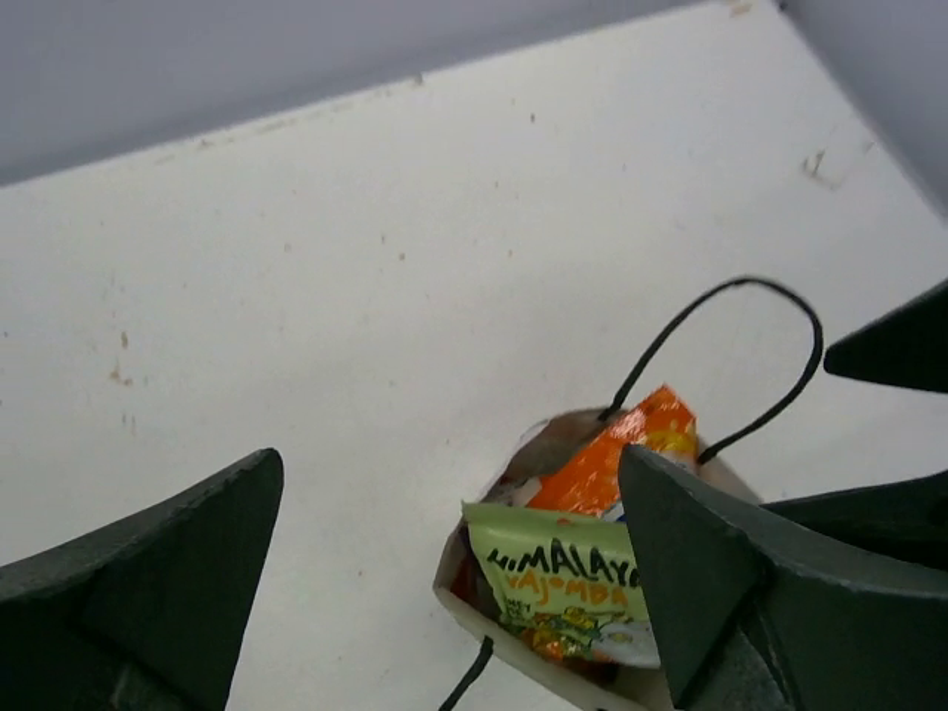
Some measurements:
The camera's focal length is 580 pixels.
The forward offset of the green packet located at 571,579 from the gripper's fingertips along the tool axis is 15 millimeters.
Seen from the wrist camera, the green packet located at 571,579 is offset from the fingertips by 46 millimeters to the right.
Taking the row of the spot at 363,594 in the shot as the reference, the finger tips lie above it.
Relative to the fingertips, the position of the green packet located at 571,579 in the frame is lower.
